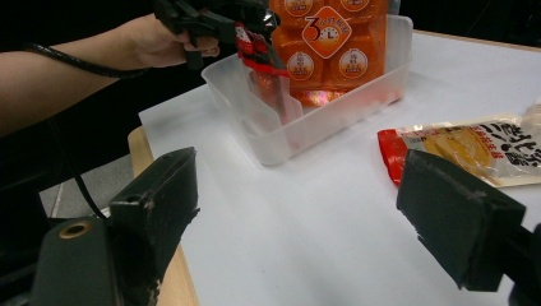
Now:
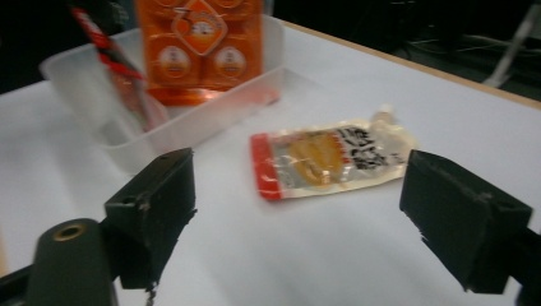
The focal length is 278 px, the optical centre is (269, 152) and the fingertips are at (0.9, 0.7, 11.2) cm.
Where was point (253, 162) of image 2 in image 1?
[384, 156]
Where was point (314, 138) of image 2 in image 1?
[453, 132]
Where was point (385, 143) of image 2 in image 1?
out of view
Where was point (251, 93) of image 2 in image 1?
[374, 93]
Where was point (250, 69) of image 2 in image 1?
[373, 69]
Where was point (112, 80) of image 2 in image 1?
[254, 81]
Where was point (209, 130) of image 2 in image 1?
[335, 127]
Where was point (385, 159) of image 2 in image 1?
out of view
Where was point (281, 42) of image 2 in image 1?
[407, 41]
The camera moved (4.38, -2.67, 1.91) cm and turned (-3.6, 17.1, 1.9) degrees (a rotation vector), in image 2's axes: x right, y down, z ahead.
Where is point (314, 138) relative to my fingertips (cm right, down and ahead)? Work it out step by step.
In image 1: (453, 132)
Lens distortion: small
Without the rotation = (453, 132) rotated by (3.6, -17.1, -1.9) degrees = (351, 114)
Parallax in x = 351 - 314 = 37 px
Pixels from centre = 351 - 269 = 82 px
Depth = (focal length * move right - pixels from centre * move ahead) / parallax = (278 * 4.38 - 82 * 1.91) / 37 = (1217.64 - 156.62) / 37 = 1061.02 / 37 = 28.7 cm
Right of the camera = (x - centre x) * depth / focal length = (314 - 269) * 28.7 / 278 = 4.6 cm
Down from the camera = (y - centre y) * depth / focal length = (138 - 152) * 28.7 / 278 = -1.4 cm
From the fingertips = (right, down, depth) - fingertips = (4.6, -1.4, 28.7) - (0.9, 0.7, 11.2) = (3.7, -2.1, 17.5) cm
Between the fingers? no
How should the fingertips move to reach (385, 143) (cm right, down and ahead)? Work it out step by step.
In image 1: out of view, so can't triangulate
Depth ~ 28.0 cm
Right of the camera = (x - centre x) * depth / focal length = (385 - 269) * 28.0 / 278 = 11.7 cm
Down from the camera = (y - centre y) * depth / focal length = (143 - 152) * 28.0 / 278 = -0.9 cm
From the fingertips = (right, down, depth) - fingertips = (11.7, -0.9, 28.0) - (0.9, 0.7, 11.2) = (10.8, -1.6, 16.8) cm
Between the fingers? no
